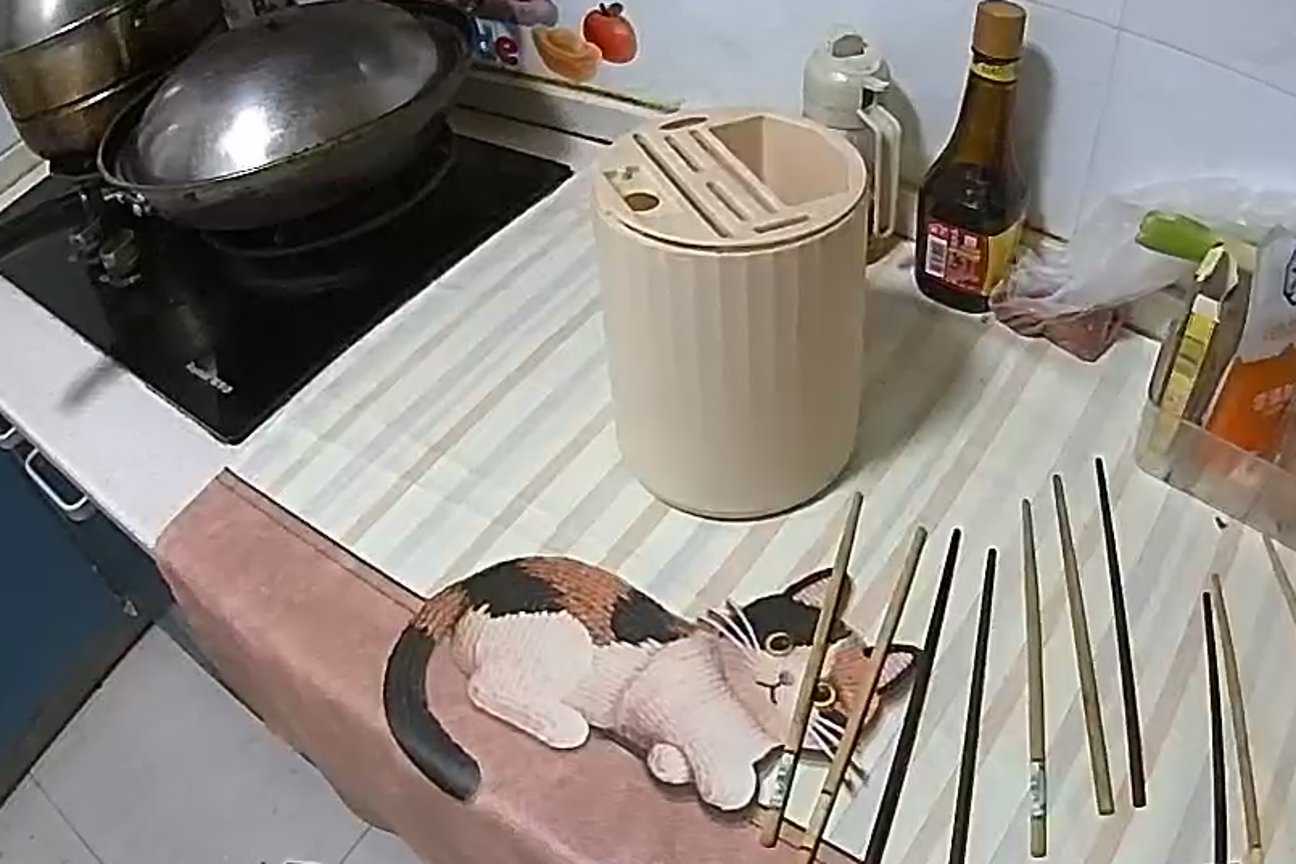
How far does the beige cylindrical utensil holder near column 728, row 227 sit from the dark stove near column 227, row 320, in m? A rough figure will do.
about 0.53 meters

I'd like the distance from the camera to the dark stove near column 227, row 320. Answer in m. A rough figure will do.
about 0.75 meters

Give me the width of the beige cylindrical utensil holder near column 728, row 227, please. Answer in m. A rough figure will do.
about 0.14 meters

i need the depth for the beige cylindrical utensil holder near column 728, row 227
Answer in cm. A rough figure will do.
about 46 centimeters

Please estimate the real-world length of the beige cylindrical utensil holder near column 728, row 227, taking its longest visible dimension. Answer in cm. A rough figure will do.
about 24 centimeters

